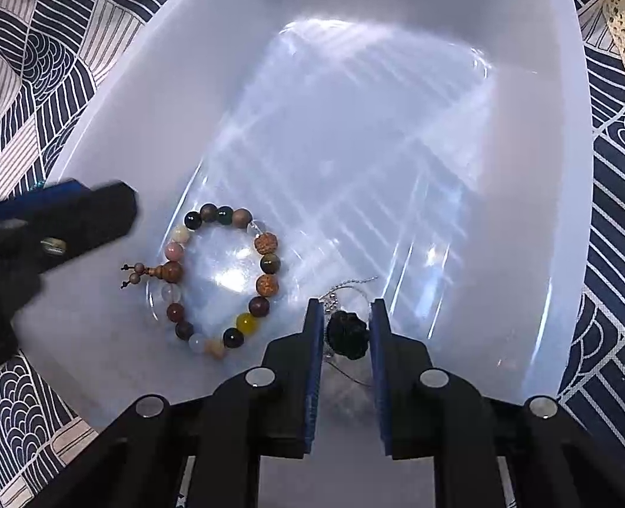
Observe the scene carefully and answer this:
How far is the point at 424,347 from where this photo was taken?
0.322 ft

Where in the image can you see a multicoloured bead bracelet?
(221,278)

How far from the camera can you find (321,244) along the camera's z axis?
0.573ft

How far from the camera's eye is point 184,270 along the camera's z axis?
18.3 centimetres

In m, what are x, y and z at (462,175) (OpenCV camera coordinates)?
(0.075, -0.039, 0.169)

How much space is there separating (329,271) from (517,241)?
0.282ft

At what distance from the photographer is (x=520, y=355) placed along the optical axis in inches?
3.44

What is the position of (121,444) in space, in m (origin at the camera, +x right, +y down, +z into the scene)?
(-0.040, 0.040, 0.060)

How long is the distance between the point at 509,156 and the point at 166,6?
19.8 centimetres

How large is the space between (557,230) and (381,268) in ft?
0.285

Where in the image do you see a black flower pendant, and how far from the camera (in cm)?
[346, 334], 13.4 cm

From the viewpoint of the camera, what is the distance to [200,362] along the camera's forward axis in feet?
0.556

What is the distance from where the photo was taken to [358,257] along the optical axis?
16.9 cm

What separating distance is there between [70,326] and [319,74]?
0.643 feet

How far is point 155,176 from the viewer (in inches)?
7.08

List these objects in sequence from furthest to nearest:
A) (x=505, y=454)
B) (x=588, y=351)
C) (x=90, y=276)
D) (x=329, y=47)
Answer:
(x=329, y=47), (x=90, y=276), (x=588, y=351), (x=505, y=454)

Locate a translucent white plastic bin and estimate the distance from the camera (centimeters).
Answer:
[109, 129], 14.9 centimeters

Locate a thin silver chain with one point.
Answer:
(353,284)

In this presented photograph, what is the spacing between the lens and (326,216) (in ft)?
0.583

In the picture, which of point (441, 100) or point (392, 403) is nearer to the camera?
point (392, 403)
